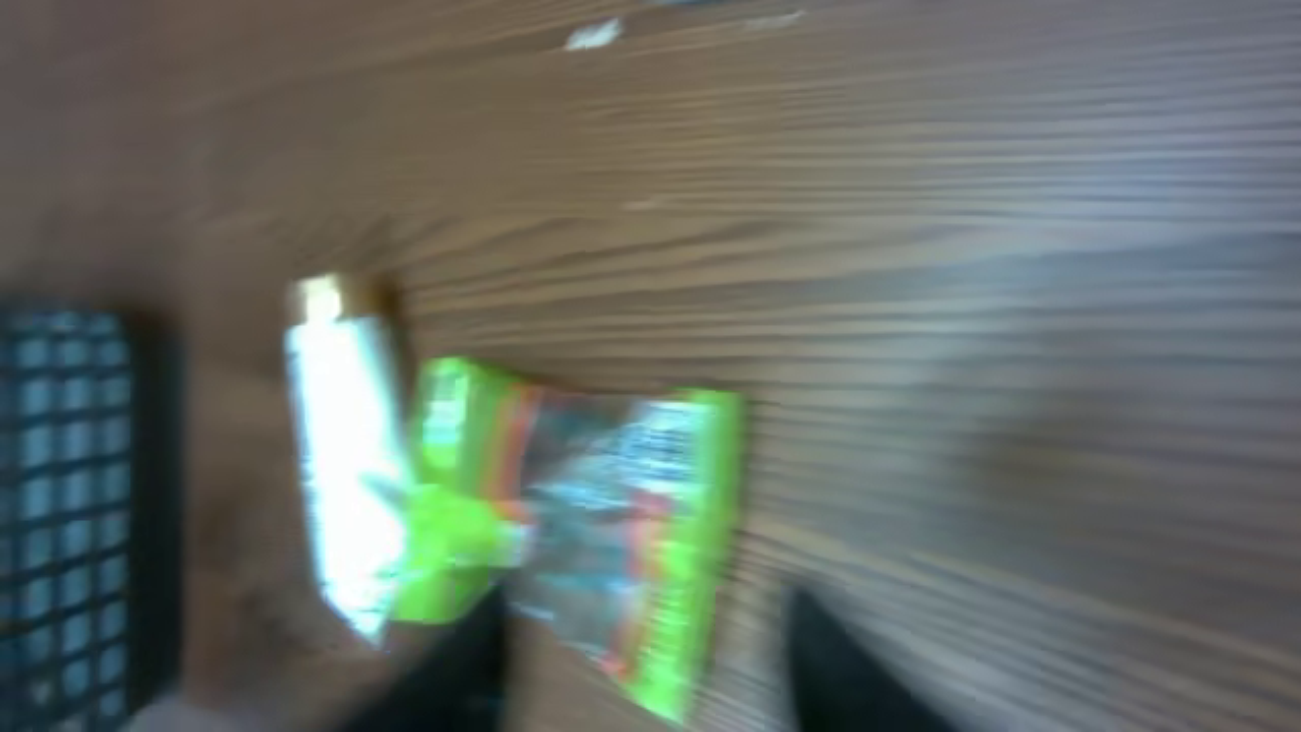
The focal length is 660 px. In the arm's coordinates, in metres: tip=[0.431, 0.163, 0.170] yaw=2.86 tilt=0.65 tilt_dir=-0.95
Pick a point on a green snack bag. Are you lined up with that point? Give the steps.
Green snack bag: at (576, 491)
Where the gripper would land if lowered straight down: (887, 438)
Error right in the picture ~ -0.126 m
Error up in the picture ~ -0.030 m
Picture right, in the arm's axes = (cos(yaw), sin(yaw)) = (cos(2.86), sin(2.86)) = (-0.961, 0.278)
Picture up, in the arm's axes = (-sin(yaw), cos(yaw)) = (-0.278, -0.961)
Move = error right * picture right + error up * picture up = -0.126 * (-0.961, 0.278) + (-0.030) * (-0.278, -0.961) = (0.129, -0.006) m
Target = tip + move = (0.431, 0.163) + (0.129, -0.006) = (0.560, 0.157) m
Length of the move = sqrt(0.129**2 + (-0.006)**2) = 0.129 m
Lined up (within 0.02 m)? 0.129 >= 0.02, so no
